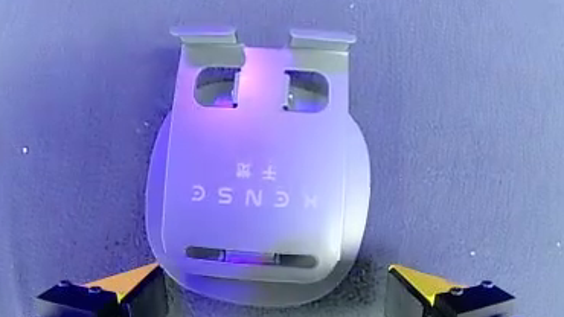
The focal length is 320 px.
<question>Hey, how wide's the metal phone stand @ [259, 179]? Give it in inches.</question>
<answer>Around 3.3 in across.</answer>
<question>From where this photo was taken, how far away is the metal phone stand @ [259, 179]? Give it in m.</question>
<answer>Approximately 0.099 m.</answer>
